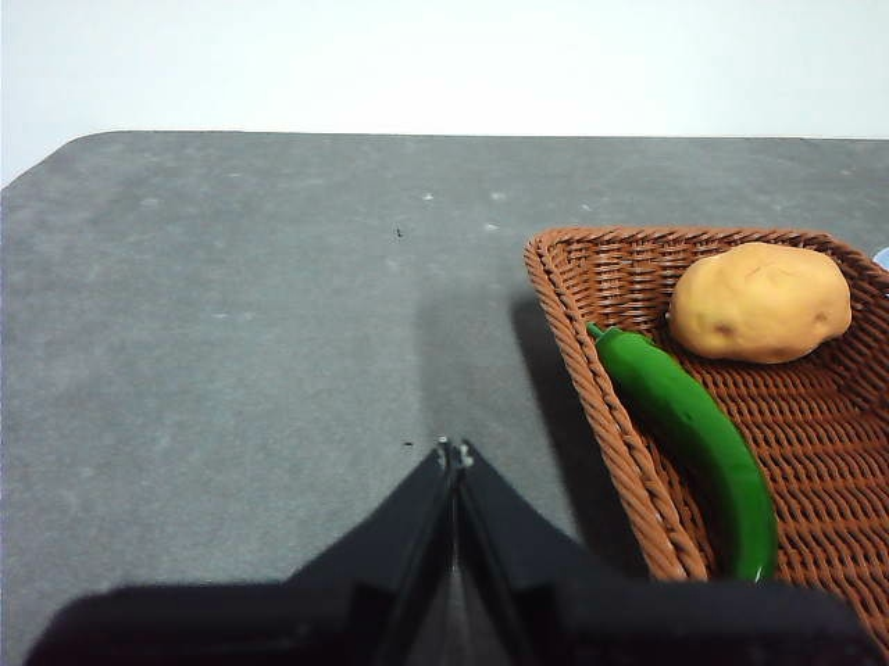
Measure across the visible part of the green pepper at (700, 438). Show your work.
Real size: about 3.0 cm
Endpoints: (669, 456), (730, 422)
Size in pixels = sqrt((730 - 669)^2 + (456 - 422)^2) = 70 px
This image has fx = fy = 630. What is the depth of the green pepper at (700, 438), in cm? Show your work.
Depth = focal length * real size / size in pixels = 630 * 3.0 / 70 = 27.0 cm
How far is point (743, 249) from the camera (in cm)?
34.0
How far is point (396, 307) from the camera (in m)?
0.407
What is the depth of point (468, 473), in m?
0.112
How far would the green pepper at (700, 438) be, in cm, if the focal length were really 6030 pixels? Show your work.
Depth = focal length * real size / size in pixels = 6030 * 3.0 / 70 = 258.4 cm
